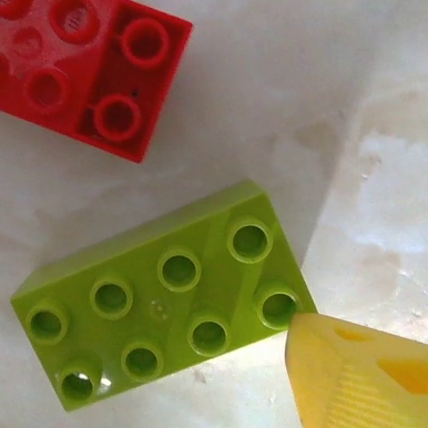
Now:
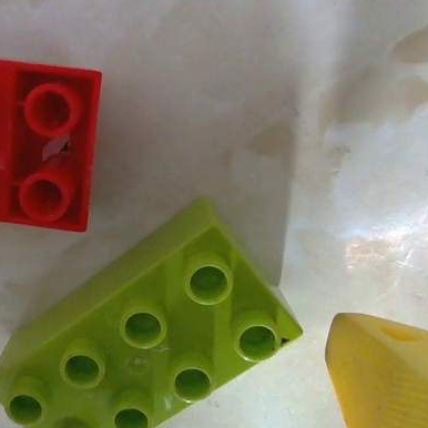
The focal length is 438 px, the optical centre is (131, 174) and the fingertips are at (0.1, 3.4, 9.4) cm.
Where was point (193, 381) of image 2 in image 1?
[210, 336]
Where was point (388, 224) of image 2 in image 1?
[401, 238]
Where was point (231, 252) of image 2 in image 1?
[274, 221]
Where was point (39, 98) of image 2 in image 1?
[137, 28]
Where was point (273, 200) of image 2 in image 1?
[304, 190]
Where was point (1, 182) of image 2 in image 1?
[80, 98]
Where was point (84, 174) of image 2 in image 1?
[155, 110]
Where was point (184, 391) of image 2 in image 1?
[200, 344]
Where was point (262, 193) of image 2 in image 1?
[296, 182]
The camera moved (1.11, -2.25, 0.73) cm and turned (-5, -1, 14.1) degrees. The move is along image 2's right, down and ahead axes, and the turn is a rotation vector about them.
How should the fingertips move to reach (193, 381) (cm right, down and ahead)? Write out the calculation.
Same point in image 1: (210, 336)
Lens distortion: small
With the camera's turn undone = (210, 336) rotated by (5, 1, -14.1) degrees = (247, 270)
Parallax in y = 270 - 381 = -111 px
Pixels from centre = 270 - 174 = 96 px
Depth = (focal length · move down - pixels from centre · move ahead) / parallax = (438 · (-2.25) - 96 · 0.73) / (-111) = (-985.5 - 70.08) / (-111) = -1055.58 / (-111) = 9.5 cm
Right of the camera = (x - centre x) · depth / focal length = (193 - 131) · 9.5 / 438 = 1.3 cm
Down from the camera = (y - centre y) · depth / focal length = (381 - 174) · 9.5 / 438 = 4.5 cm
Offset = (right, down, depth) - fingertips = (1.3, 4.5, 9.5) - (0.1, 3.4, 9.4) = (1.2, 1.1, 0.1) cm
Between the fingers? maybe
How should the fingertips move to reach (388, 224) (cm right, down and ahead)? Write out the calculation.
Same point in image 1: (401, 238)
Lens distortion: small
With the camera's turn undone = (401, 238) rotated by (5, 1, -14.1) degrees = (414, 131)
Parallax in y = 131 - 224 = -93 px
Pixels from centre = 131 - 174 = -43 px
Depth = (focal length · move down - pixels from centre · move ahead) / parallax = (438 · (-2.25) - (-43) · 0.73) / (-93) = (-985.5 - (-31.39)) / (-93) = -954.11 / (-93) = 10.3 cm
Right of the camera = (x - centre x) · depth / focal length = (388 - 131) · 10.3 / 438 = 6.0 cm
Down from the camera = (y - centre y) · depth / focal length = (224 - 174) · 10.3 / 438 = 1.2 cm
Offset = (right, down, depth) - fingertips = (6.0, 1.2, 10.3) - (0.1, 3.4, 9.4) = (5.9, -2.2, 0.9) cm
Between the fingers? no
